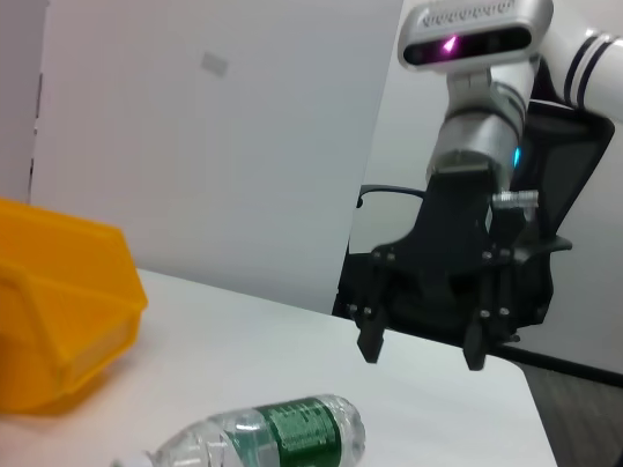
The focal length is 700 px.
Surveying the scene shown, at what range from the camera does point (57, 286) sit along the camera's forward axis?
1.984ft

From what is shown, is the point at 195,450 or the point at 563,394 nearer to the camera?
the point at 195,450

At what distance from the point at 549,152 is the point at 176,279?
1.59 metres

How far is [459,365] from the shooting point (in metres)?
0.77

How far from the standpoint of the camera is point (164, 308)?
0.76m

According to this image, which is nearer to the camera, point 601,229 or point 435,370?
point 435,370

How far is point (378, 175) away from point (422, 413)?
188.0 centimetres

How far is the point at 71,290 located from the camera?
1.979 ft

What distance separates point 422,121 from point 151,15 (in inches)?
67.14

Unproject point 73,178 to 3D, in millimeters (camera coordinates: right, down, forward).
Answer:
(-290, -67, 863)

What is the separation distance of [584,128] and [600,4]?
0.56 metres

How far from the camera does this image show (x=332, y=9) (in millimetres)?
802

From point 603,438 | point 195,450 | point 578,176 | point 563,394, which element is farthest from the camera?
point 563,394

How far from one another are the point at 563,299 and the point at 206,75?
88.34 inches

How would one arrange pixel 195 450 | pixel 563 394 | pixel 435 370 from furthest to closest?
pixel 563 394 > pixel 435 370 > pixel 195 450

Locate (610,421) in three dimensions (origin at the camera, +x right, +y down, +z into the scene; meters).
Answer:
(1.065, 0.671, 2.521)

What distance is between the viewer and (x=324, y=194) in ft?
2.82

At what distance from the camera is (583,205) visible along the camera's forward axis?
2.63m

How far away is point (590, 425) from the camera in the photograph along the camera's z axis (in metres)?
2.45

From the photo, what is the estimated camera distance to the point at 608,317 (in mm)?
2736

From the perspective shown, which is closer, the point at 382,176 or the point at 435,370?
the point at 435,370

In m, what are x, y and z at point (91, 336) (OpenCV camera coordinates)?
(-0.163, 0.077, 0.522)

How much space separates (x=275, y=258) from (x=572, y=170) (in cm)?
146.1
